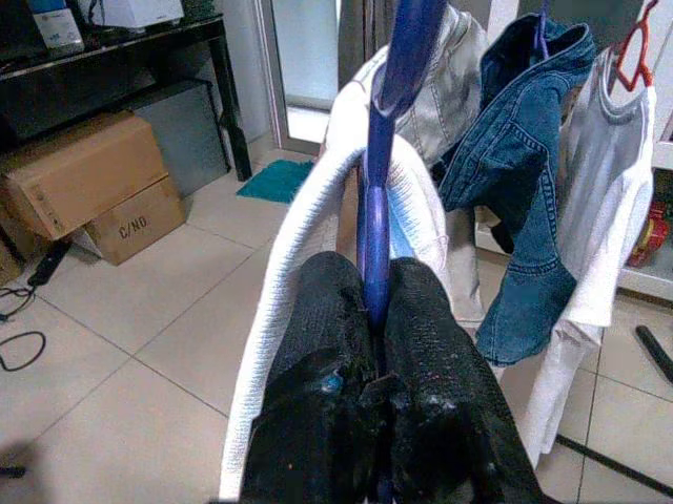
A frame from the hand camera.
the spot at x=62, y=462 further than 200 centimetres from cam No
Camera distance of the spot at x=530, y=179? The spot at x=530, y=179 sits about 44.7 centimetres away.
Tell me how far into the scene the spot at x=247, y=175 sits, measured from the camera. Looks like 163.1 centimetres.
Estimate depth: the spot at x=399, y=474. Roughly 6.1 centimetres from the viewpoint.
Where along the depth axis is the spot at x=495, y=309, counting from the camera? The camera is 48.0 centimetres from the spot at x=495, y=309.
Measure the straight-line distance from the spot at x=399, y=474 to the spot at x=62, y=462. Approximately 112.5 centimetres.
